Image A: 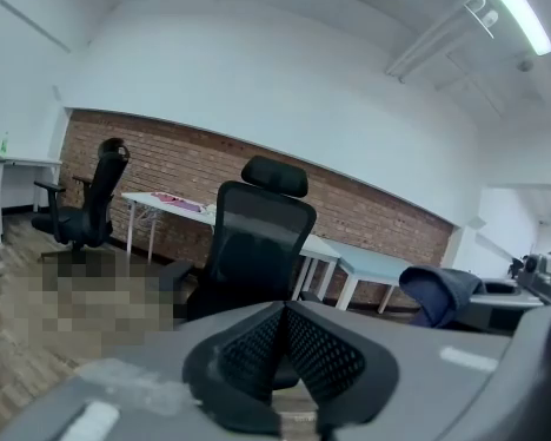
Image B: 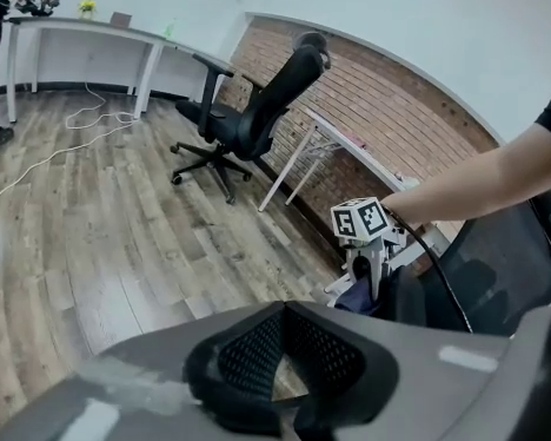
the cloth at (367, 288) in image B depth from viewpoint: 0.30 m
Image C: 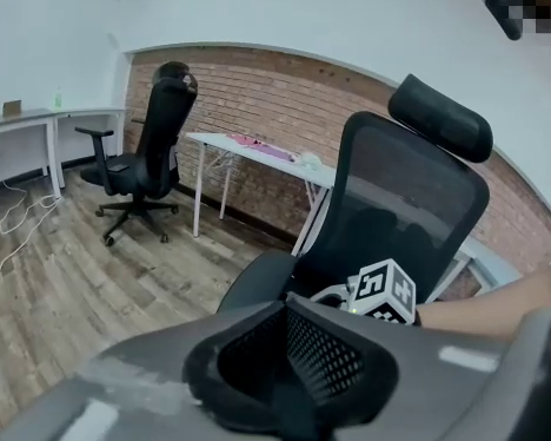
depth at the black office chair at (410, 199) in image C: 0.41 m
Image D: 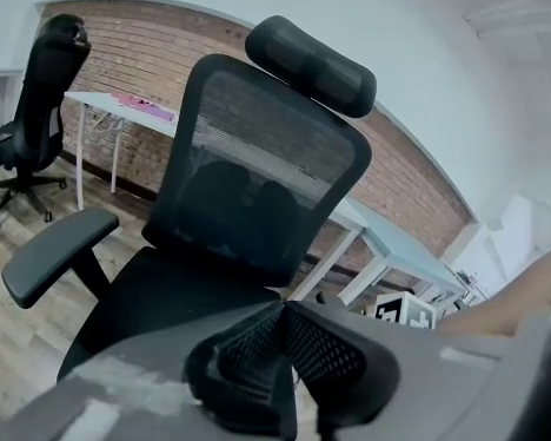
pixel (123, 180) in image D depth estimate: 1.16 m
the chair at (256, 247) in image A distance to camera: 0.85 m
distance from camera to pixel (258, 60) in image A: 1.30 m
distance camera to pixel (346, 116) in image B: 1.16 m
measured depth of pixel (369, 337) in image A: 0.06 m
